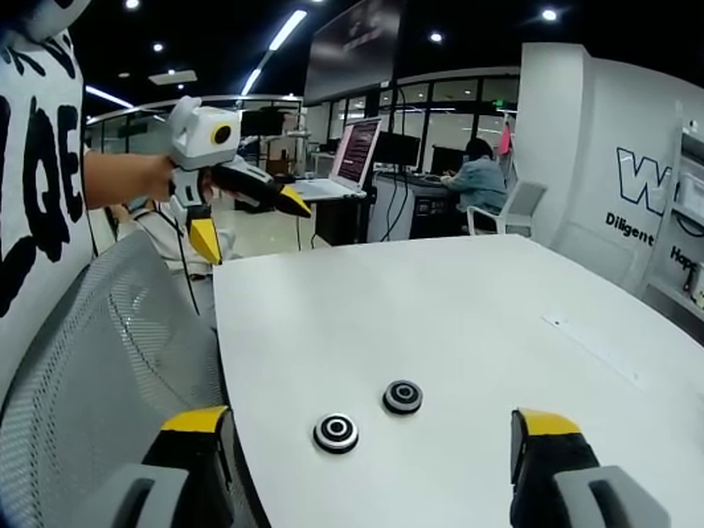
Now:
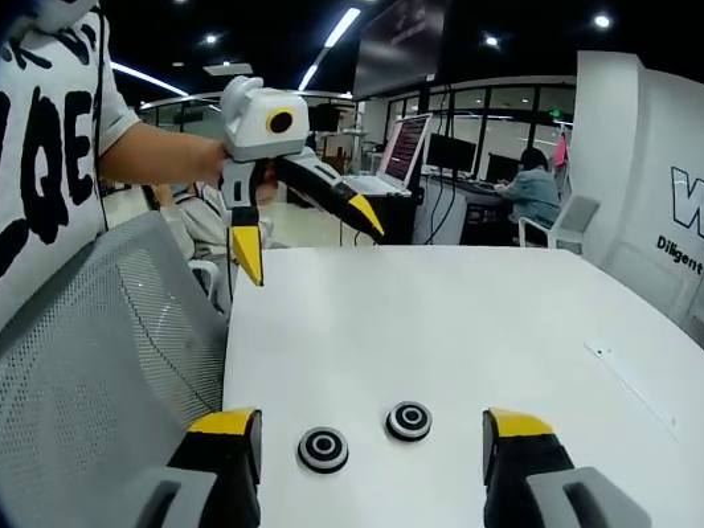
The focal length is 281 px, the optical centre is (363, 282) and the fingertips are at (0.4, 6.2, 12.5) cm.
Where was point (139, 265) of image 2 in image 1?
[133, 288]
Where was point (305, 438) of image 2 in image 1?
[318, 424]
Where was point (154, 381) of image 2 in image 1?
[151, 400]
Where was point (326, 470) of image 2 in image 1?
[341, 450]
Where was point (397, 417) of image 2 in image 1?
[392, 394]
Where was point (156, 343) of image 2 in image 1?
[152, 365]
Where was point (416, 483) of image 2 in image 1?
[420, 449]
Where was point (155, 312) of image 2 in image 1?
[151, 334]
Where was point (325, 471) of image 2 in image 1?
[340, 451]
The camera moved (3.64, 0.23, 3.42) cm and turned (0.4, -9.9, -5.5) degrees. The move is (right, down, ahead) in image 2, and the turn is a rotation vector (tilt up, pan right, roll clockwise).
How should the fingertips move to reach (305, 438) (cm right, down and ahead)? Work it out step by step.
Match in image 1: (318, 424)
Lens distortion: noticeable, but triangulation still works here
Corrected for the turn = (318, 424) rotated by (-0.4, 9.9, 5.5) degrees = (354, 421)
Disparity in x = 354 - 305 = 49 px
Pixels from centre = 354 - 363 = -9 px
Depth = (focal length * move right - pixels from centre * move ahead) / disparity = (281 * 3.64 - (-9) * 3.42) / 49 = (1022.84 - (-30.78)) / 49 = 1053.62 / 49 = 21.5 cm
Right of the camera ~ -5.1 cm
Down from the camera ~ 13.8 cm
Offset = (right, down, depth) - fingertips = (-5.1, 13.8, 21.5) - (0.4, 6.2, 12.5) = (-5.5, 7.6, 9.0) cm
Is that point where the fingertips would close? no
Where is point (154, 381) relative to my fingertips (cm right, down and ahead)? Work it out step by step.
Match in image 1: (151, 400)
Lens distortion: too large to triangulate
Depth ~ 20.8 cm
Right of the camera ~ -20.8 cm
Down from the camera ~ 9.9 cm
Offset = (right, down, depth) - fingertips = (-20.8, 9.9, 20.8) - (0.4, 6.2, 12.5) = (-21.2, 3.7, 8.3) cm
Is that point where the fingertips would close? no
